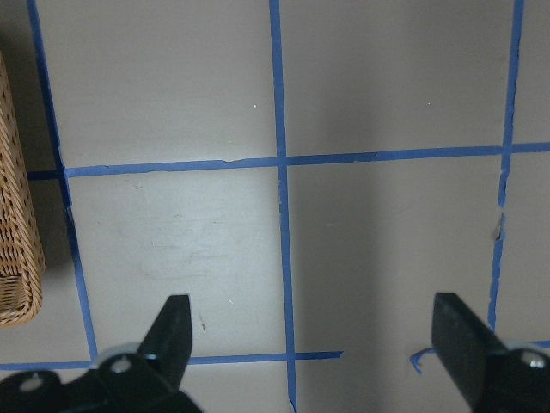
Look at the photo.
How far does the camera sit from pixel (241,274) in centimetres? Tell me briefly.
Depth: 46.5 centimetres.
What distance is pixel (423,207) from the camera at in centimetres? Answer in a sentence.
I'd estimate 44.4 centimetres.
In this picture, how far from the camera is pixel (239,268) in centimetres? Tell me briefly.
46.3 centimetres.
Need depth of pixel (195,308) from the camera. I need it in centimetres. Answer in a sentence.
Its depth is about 47.6 centimetres.
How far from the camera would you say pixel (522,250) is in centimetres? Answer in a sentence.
The depth is 45.5 centimetres.
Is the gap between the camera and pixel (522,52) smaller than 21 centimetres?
No.
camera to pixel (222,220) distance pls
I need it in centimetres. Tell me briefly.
Around 45.0 centimetres.
